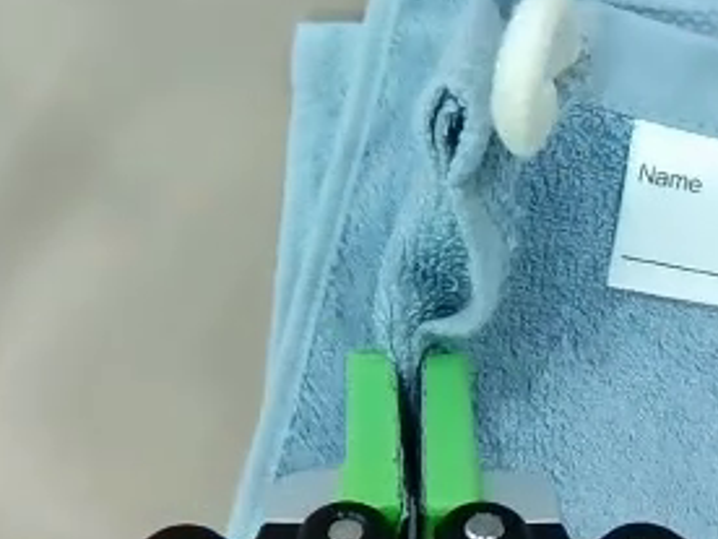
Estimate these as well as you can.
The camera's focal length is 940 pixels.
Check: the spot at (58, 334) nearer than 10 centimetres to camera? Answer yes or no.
no
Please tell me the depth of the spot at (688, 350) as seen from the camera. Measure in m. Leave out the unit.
0.183
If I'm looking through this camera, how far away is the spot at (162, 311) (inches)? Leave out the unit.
10.5
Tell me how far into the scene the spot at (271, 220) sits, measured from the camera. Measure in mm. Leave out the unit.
248
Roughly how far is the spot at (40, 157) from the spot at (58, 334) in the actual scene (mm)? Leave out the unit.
55
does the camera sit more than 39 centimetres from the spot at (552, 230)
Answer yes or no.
no
